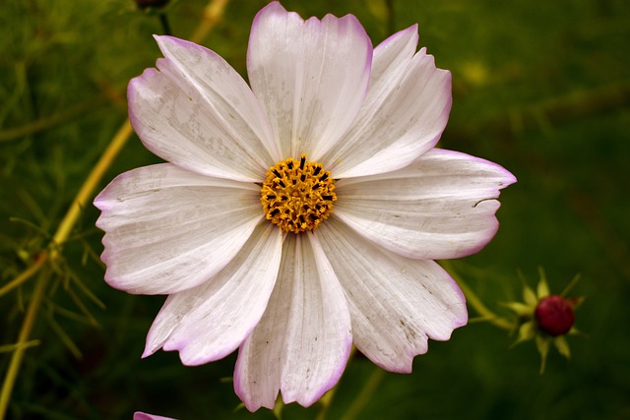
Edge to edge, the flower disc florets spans 0.014 meters.
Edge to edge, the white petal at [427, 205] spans 0.018 meters.
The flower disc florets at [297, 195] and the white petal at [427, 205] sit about 0.024 meters from each other.
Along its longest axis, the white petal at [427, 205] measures 0.031 meters.
